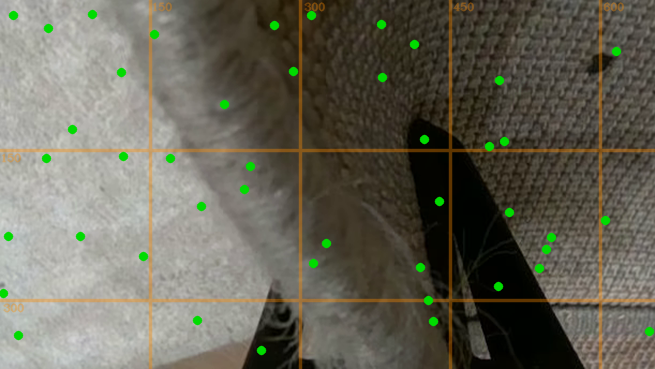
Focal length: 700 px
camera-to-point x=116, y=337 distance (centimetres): 50.0
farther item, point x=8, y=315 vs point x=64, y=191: point x=8, y=315
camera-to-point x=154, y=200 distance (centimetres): 38.1
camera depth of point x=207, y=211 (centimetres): 38.4
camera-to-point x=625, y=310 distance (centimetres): 17.8
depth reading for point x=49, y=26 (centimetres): 30.4
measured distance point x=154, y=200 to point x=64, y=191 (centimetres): 5.3
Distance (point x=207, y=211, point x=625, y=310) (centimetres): 25.1
